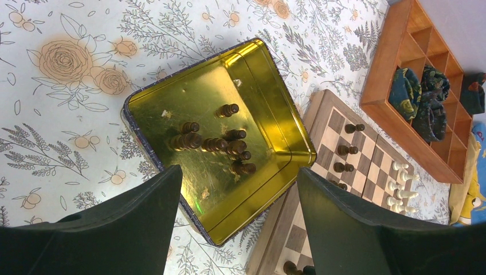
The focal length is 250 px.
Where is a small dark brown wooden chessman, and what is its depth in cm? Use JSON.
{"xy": [351, 128], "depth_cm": 38.2}
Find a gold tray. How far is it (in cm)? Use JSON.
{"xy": [225, 199], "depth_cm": 29.7}
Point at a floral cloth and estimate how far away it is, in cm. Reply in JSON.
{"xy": [88, 48], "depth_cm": 23.8}
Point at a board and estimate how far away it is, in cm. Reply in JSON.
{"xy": [282, 246], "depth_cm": 31.6}
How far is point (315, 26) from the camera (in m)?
0.400
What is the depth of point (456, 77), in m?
0.593
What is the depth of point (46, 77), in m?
0.220
